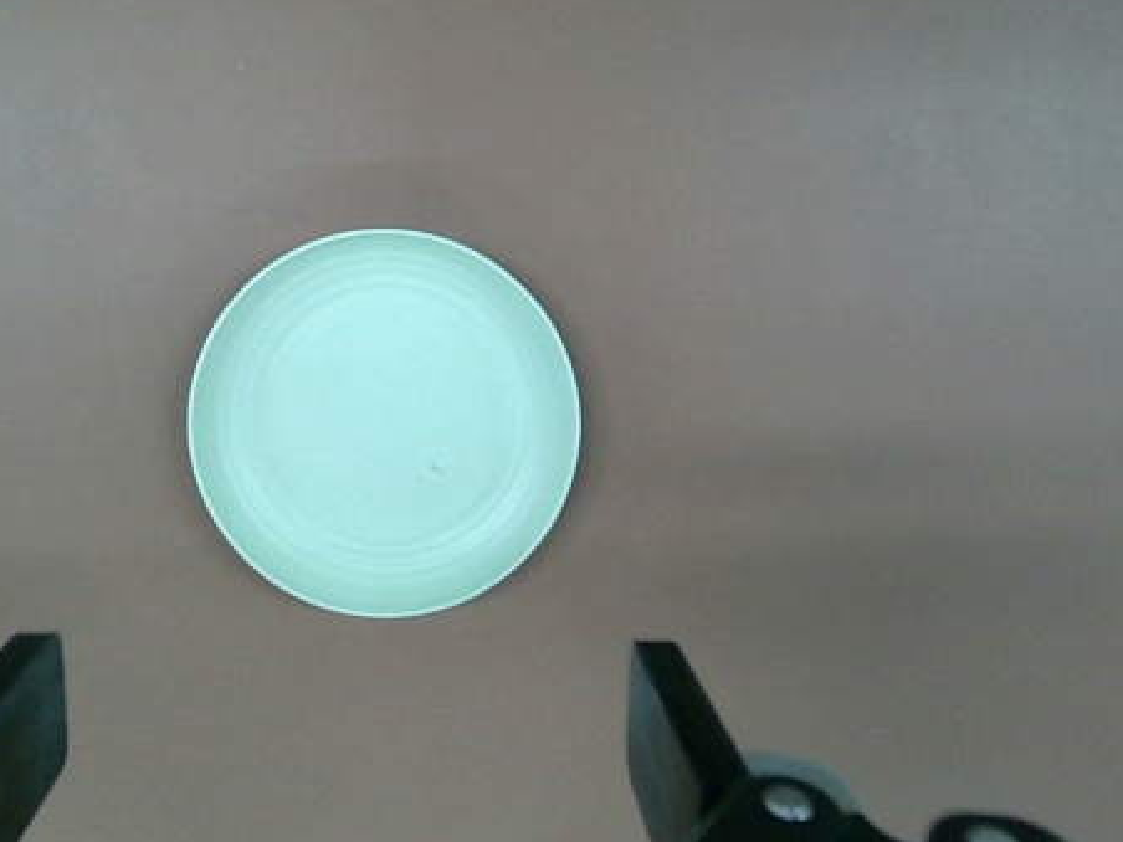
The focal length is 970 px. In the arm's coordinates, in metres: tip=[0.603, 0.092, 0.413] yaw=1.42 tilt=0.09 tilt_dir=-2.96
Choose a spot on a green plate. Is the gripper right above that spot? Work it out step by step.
Green plate: at (383, 421)
Spot straight below the gripper: (415, 393)
Gap right in the image: about -0.019 m
Gap up in the image: about -0.016 m
Image right, in the arm's axes = (cos(yaw), sin(yaw)) = (cos(1.42), sin(1.42)) = (0.150, 0.989)
Image up, in the arm's axes = (-sin(yaw), cos(yaw)) = (-0.989, 0.150)
Move = gap right * image right + gap up * image up = -0.019 * (0.150, 0.989) + (-0.016) * (-0.989, 0.150) = (0.013, -0.021) m
New position = tip + move = (0.603, 0.092) + (0.013, -0.021) = (0.616, 0.071) m
Distance to move = sqrt(0.013^2 + (-0.021)^2) = 0.025 m
Lined up (within 0.02 m)? 0.025 >= 0.02, so no
